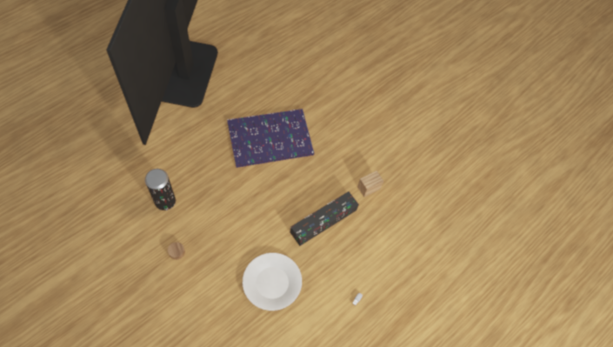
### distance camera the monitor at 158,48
~1.34 metres

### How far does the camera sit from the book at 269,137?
~1.50 metres

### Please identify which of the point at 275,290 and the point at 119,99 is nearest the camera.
The point at 275,290

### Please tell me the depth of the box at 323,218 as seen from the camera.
~1.37 metres

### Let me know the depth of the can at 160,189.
~1.29 metres

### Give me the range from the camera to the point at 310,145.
~1.50 metres

